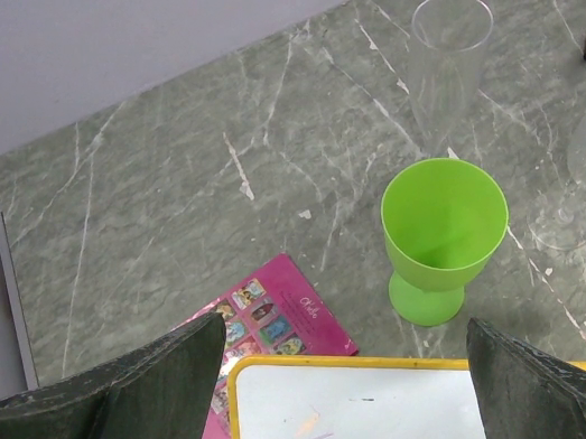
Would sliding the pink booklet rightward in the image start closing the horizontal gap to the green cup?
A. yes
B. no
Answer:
A
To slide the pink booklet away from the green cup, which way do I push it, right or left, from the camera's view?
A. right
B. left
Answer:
B
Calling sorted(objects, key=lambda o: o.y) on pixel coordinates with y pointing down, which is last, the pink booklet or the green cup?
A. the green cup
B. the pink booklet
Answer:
B
